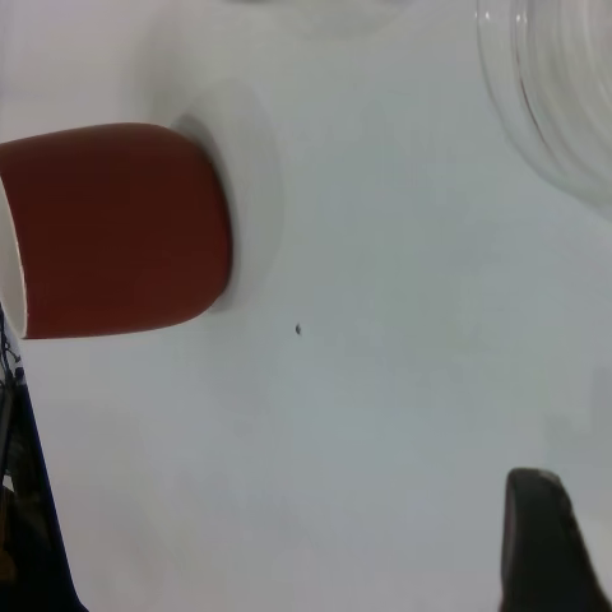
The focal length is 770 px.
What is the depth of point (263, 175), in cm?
31.3
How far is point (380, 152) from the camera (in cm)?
24.6
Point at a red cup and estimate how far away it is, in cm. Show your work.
Location: (107, 223)
Edge pixels: (92, 128), (122, 332)
Size in the image = √((122 - 92)² + (332 - 128)²) = 206 px
Physical size ≈ 8.8 cm
Depth = focal length · physical size / size in the image = 770 · 8.8 / 206 = 32.9 cm
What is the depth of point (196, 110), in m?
0.353
